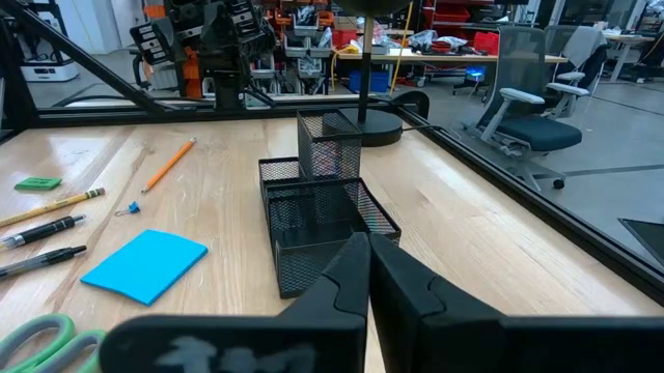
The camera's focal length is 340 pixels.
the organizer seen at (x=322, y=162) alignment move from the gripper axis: 0.023 metres left, 0.042 metres down
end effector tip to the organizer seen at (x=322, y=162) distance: 0.247 metres
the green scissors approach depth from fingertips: 0.068 metres
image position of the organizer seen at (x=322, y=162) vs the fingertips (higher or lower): higher
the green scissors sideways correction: 0.190 metres left
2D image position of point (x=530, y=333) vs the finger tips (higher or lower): lower
